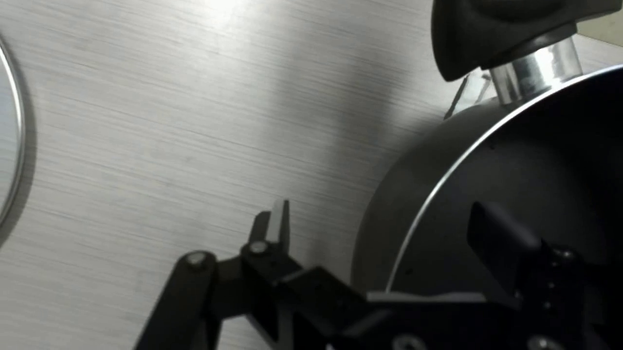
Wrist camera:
How far does pixel (57, 190) sit from pixel (49, 210) in cm? Reply in plain English. Answer: distance from pixel (49, 210) to pixel (57, 190) is roughly 1.5 cm
Does the camera see pixel (478, 53) at a greater distance than pixel (49, 210)? Answer: nope
Tell me the distance between pixel (14, 68) and pixel (459, 71). [cm] Reply in plain English. Answer: Straight-line distance, pixel (14, 68) to pixel (459, 71): 28.4 cm.
In this photo, does pixel (14, 68) lie less than 60 cm from the point the shot was taken from? Answer: yep
Which object lies further away from the lens, pixel (57, 213) or pixel (459, 71)? Reply in plain English. Answer: Comparing pixel (57, 213) with pixel (459, 71), the object at greater depth is pixel (57, 213).
Let me know the depth of pixel (57, 190). [cm] Reply in plain English. Answer: Pixel (57, 190) has a depth from the camera of 25.1 cm.
